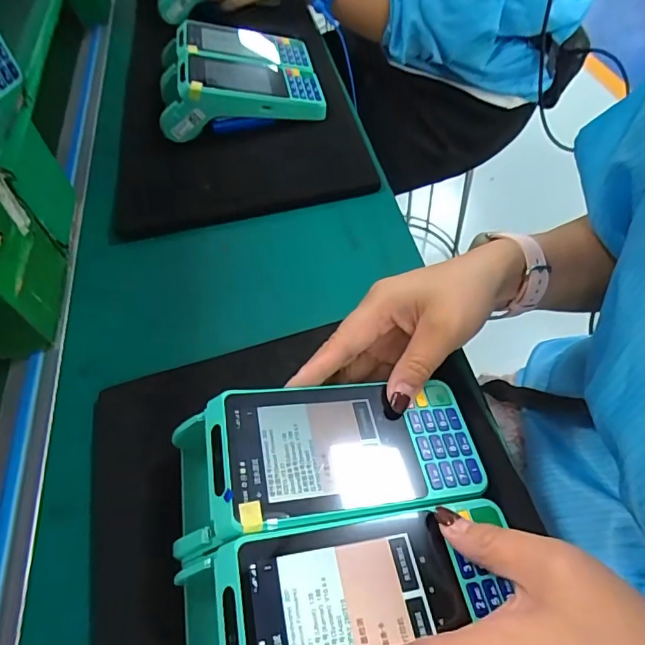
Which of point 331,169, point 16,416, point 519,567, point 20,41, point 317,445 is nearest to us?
point 519,567

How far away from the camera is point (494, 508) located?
248 millimetres

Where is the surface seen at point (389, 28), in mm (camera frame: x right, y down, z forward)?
(88, -384, 610)

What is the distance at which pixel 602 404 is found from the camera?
0.278 meters

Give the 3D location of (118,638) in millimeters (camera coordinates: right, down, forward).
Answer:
(-110, 171, 252)

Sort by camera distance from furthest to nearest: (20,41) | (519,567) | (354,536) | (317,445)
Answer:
(20,41), (317,445), (354,536), (519,567)

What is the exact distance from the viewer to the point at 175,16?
648mm

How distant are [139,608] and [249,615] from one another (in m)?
0.101

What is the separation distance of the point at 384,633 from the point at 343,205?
1.122 ft

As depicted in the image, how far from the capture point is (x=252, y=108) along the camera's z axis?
1.553 ft

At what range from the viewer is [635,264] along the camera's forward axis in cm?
25.8

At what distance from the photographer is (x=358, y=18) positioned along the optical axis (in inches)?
24.80

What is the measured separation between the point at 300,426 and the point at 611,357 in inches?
7.32

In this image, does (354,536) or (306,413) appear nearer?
(354,536)

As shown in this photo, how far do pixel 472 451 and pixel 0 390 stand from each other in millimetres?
339

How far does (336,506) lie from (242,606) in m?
0.061

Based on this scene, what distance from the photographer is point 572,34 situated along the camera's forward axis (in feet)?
2.433

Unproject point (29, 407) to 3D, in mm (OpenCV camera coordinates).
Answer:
(-211, 61, 337)

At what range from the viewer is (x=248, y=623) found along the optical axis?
0.197 metres

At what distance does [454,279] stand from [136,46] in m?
0.528

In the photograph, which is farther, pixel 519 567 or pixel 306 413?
pixel 306 413

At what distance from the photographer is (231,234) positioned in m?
0.432

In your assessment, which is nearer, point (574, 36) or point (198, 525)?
point (198, 525)
